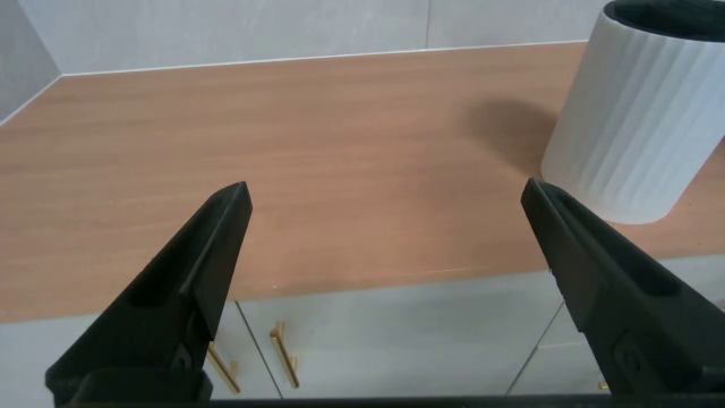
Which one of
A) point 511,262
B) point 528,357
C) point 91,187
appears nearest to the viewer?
point 511,262

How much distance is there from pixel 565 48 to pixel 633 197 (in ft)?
1.926

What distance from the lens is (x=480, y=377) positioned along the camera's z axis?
0.668 metres

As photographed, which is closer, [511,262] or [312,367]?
[511,262]

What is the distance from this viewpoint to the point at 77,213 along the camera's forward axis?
454mm

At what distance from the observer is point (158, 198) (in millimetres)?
471

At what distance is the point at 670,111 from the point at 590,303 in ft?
1.128

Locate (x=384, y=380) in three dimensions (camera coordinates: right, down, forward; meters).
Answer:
(0.037, 0.287, 0.605)

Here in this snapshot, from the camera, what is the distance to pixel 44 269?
0.392m

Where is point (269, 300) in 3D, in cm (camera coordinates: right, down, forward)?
(-9.3, 9.3, 36.5)

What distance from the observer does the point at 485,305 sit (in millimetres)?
445

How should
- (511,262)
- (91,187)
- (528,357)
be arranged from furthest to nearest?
(528,357) → (91,187) → (511,262)

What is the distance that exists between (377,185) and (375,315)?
0.542ft

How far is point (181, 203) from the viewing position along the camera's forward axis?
0.462 m

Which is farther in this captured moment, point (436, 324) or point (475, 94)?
point (475, 94)

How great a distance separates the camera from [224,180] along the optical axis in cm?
49.4

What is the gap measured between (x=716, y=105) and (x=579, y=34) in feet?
2.104

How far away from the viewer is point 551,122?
1.924 feet

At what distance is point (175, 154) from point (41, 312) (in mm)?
265

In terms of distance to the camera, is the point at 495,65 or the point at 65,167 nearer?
the point at 65,167

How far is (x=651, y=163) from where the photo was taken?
1.190 ft

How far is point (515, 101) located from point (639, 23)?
0.290 meters

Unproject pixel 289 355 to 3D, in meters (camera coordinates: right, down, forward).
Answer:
(-0.095, 0.192, 0.473)
